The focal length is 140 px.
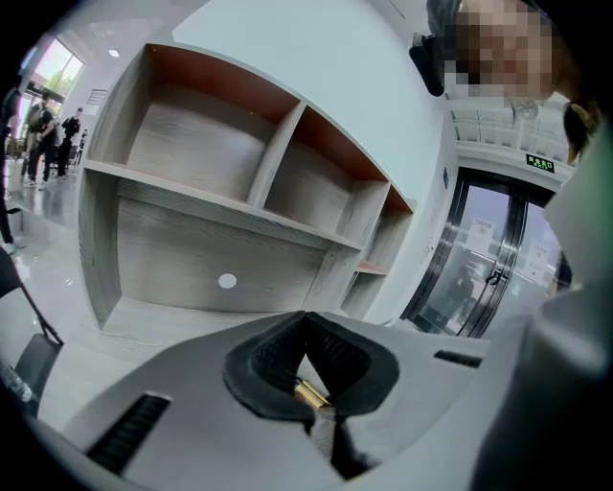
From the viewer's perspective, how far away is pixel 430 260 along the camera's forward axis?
144.5cm

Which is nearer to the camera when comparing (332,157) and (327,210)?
(332,157)

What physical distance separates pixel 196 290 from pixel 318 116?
0.50 m

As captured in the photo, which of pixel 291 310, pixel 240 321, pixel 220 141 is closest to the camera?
pixel 220 141

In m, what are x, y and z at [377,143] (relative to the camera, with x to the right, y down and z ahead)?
(0.276, -0.387, 0.459)

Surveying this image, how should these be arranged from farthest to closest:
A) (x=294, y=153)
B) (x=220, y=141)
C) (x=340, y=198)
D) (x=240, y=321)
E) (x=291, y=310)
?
(x=291, y=310) → (x=340, y=198) → (x=240, y=321) → (x=294, y=153) → (x=220, y=141)

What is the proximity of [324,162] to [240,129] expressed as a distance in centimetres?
23.9

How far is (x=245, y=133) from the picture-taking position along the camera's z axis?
0.890 ft

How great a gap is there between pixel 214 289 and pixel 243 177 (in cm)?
31.1

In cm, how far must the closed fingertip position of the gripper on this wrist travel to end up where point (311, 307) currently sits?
43.8

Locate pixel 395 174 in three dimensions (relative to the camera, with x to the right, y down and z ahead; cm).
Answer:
(40.9, -31.9, 56.6)

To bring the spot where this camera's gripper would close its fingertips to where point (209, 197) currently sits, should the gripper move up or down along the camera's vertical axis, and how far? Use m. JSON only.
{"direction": "up", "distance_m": 0.122}

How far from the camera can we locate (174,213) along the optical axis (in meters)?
0.25

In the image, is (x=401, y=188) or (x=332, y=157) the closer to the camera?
(x=332, y=157)

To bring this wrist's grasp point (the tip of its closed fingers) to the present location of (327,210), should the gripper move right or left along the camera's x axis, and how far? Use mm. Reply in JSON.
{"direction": "right", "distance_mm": 58}

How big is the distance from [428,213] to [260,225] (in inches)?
52.32

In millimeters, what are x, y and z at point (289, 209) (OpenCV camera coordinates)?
(-46, -93, 390)

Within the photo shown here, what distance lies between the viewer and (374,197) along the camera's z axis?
15.53 inches

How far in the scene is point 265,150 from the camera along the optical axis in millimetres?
303

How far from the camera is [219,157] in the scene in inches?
10.46

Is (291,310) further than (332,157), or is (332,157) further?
(291,310)

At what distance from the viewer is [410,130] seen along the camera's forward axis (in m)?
0.54

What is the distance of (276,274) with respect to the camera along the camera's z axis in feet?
1.45

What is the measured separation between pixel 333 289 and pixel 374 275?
258 mm

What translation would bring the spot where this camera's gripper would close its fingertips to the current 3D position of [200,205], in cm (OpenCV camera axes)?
(-23.4, -13.4, 15.4)

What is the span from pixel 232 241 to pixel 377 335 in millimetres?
363

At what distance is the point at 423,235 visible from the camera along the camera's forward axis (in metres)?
1.05
